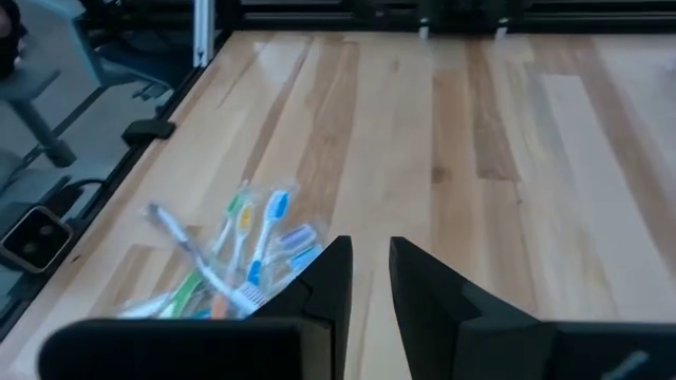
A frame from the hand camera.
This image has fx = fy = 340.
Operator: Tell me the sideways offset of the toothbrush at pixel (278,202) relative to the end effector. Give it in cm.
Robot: left by 6.2 cm
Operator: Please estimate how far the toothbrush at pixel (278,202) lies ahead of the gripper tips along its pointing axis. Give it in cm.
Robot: 17.3 cm
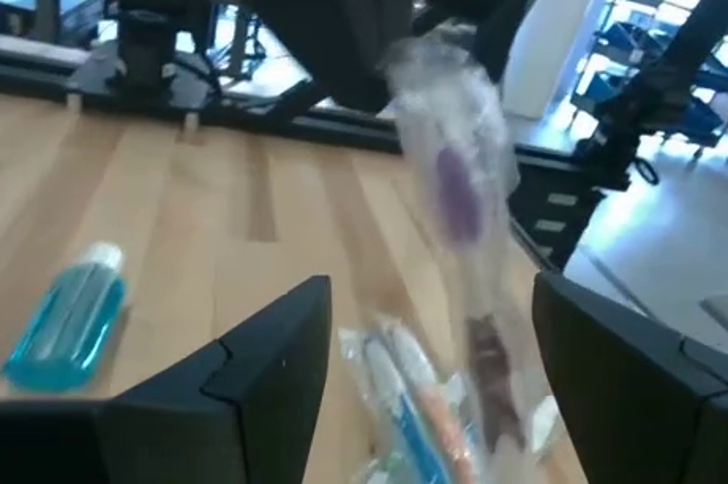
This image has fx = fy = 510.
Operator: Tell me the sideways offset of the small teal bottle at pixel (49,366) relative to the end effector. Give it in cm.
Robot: left by 16.0 cm
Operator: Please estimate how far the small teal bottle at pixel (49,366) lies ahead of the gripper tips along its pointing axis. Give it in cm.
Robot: 8.7 cm
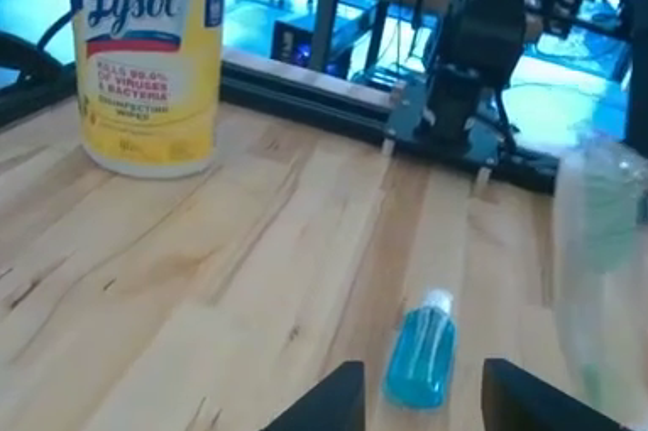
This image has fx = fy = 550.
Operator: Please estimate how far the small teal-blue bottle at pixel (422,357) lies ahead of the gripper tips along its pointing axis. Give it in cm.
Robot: 19.2 cm
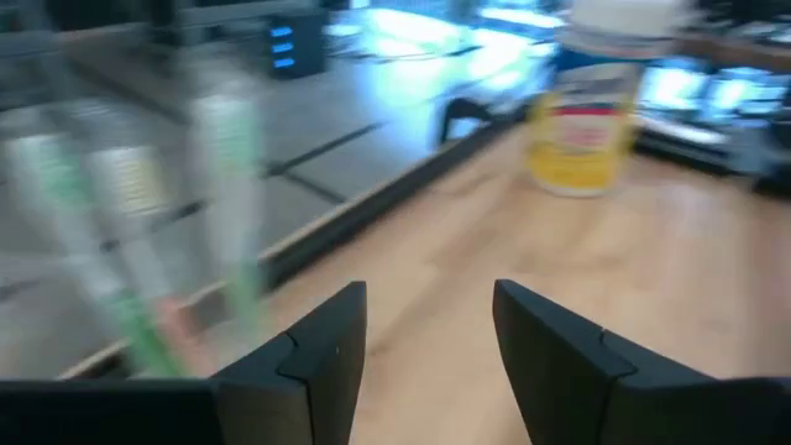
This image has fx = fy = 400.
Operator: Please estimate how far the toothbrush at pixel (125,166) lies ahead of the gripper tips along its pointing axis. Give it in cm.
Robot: 7.8 cm
